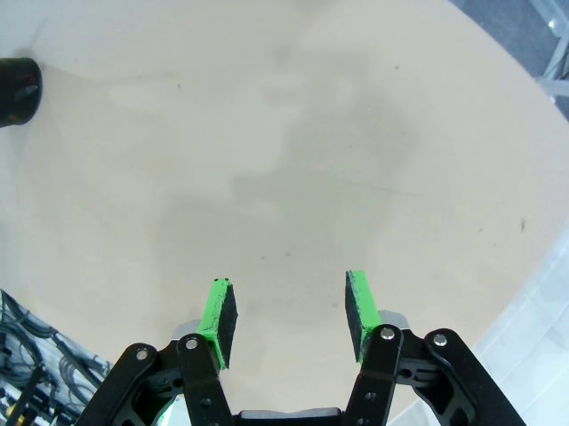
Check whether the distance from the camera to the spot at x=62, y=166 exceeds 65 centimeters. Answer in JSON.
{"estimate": false}
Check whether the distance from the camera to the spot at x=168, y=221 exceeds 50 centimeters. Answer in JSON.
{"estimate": false}
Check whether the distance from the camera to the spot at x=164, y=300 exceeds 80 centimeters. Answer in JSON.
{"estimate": false}
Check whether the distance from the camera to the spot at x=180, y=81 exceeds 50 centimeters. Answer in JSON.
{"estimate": false}
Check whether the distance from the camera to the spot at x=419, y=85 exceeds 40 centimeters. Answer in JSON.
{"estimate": false}
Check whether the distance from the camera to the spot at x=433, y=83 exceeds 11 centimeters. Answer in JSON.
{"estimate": true}
